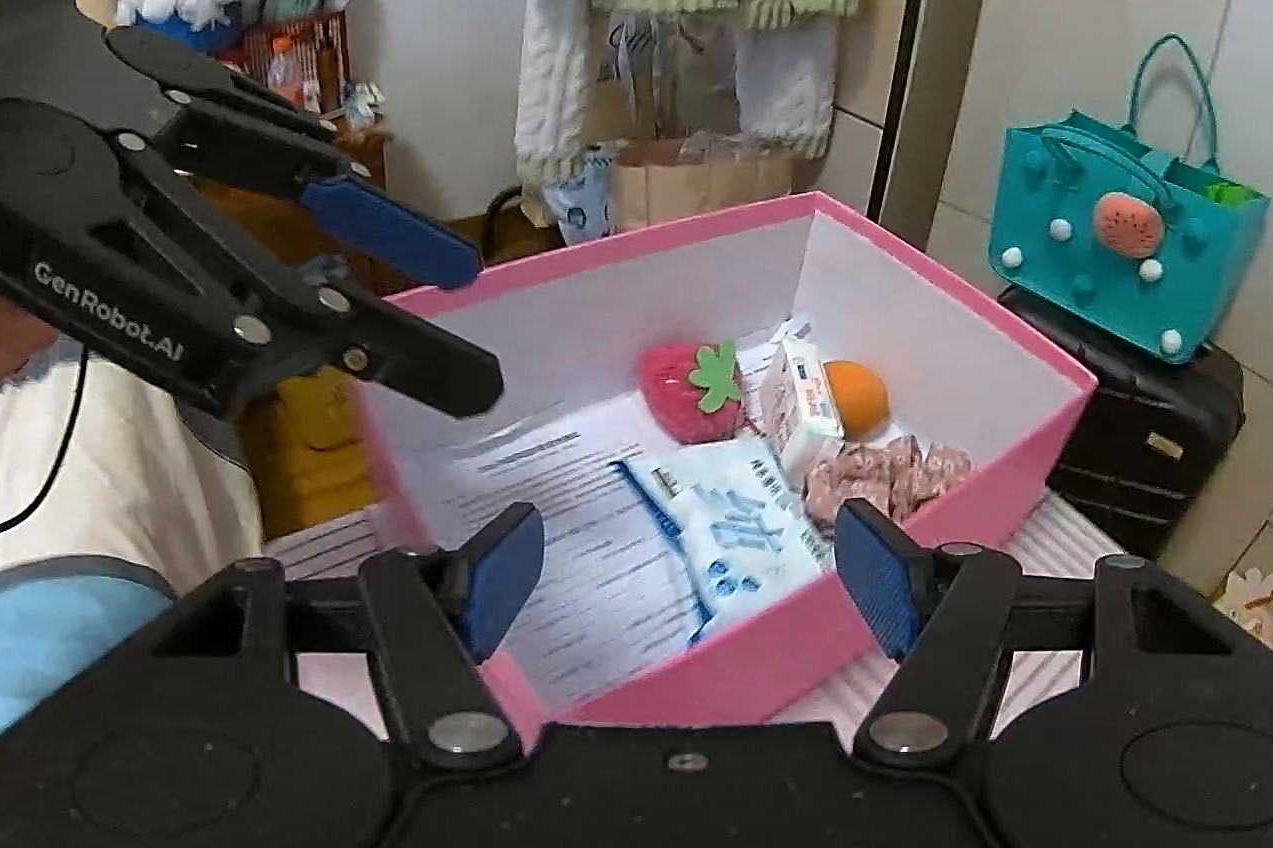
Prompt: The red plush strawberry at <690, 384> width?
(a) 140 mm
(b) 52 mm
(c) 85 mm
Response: b

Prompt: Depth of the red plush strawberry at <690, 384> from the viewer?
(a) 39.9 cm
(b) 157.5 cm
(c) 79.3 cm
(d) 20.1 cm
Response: a

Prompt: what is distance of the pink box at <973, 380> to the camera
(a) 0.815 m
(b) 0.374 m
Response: b

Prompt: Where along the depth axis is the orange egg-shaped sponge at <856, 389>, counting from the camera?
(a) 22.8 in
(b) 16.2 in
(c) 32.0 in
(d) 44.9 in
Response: b

